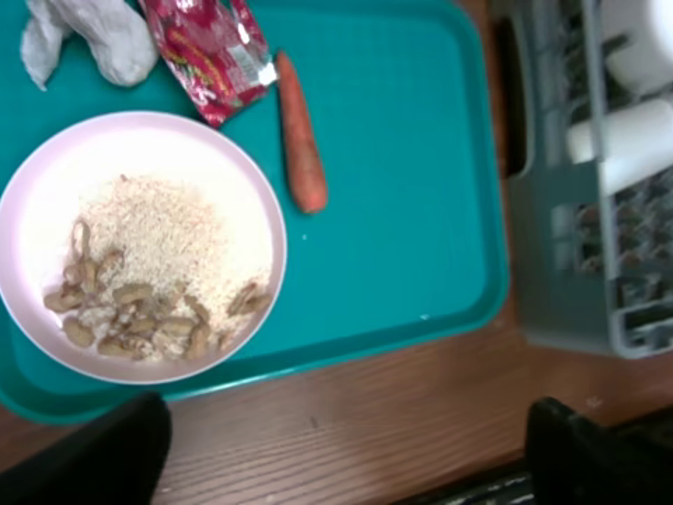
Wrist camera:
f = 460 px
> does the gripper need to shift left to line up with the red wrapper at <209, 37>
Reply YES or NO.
YES.
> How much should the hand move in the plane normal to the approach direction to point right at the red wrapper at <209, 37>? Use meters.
Left 0.102 m / up 0.069 m.
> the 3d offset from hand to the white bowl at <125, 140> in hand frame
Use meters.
Left 0.154 m / up 0.004 m / forward 0.244 m.
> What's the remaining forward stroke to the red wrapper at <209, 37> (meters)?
0.295 m.
